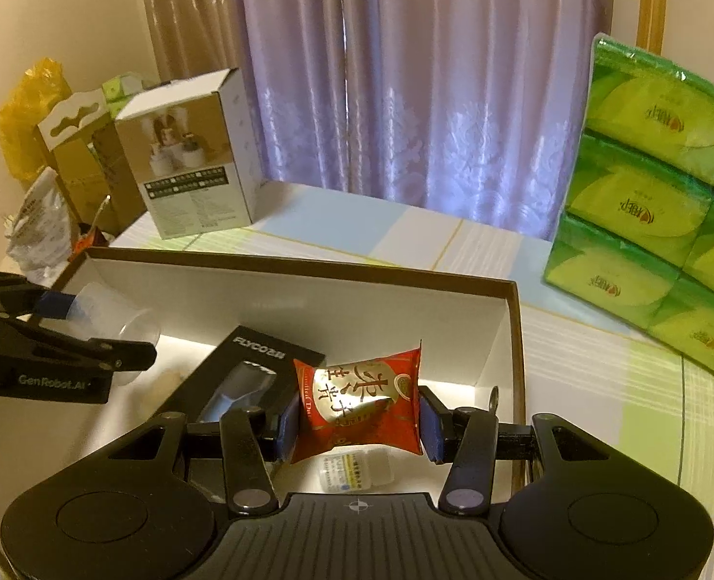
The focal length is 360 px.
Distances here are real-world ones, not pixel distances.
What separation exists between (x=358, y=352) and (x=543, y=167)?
1090 mm

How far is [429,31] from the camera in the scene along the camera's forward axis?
0.94 m

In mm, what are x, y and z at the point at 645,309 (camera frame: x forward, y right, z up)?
(271, 281, -15)

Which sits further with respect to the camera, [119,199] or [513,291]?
[119,199]

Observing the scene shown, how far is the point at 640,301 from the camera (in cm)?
27.1

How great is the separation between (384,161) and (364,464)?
4.145ft

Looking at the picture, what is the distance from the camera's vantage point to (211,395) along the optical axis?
0.21m

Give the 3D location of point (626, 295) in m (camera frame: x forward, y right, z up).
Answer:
(0.280, 0.260, -0.002)

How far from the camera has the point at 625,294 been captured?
281mm

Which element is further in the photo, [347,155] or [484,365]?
[347,155]

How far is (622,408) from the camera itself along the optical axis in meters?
0.24

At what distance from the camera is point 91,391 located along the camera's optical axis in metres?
0.13

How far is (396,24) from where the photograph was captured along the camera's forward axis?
37.22 inches

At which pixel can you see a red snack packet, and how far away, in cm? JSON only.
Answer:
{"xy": [359, 410], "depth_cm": 12.2}

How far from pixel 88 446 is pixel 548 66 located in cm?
127.9

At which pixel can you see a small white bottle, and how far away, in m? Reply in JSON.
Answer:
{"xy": [357, 471], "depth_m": 0.209}

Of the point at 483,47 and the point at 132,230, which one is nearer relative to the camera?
the point at 132,230

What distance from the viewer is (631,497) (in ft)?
0.15

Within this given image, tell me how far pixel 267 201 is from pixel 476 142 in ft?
3.02
